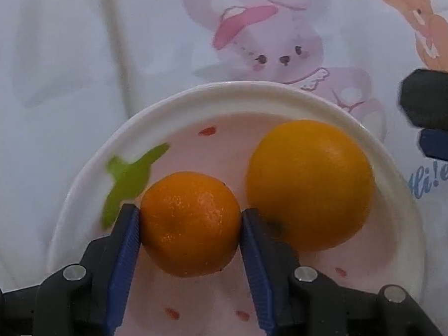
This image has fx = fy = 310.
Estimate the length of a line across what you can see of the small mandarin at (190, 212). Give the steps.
Actual size ≈ 4.1 cm
Edge pixels: (190, 171), (190, 277)
Apparent size = 277 - 171 = 106 px
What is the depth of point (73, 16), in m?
0.17
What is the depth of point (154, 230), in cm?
10.9
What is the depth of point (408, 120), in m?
0.08
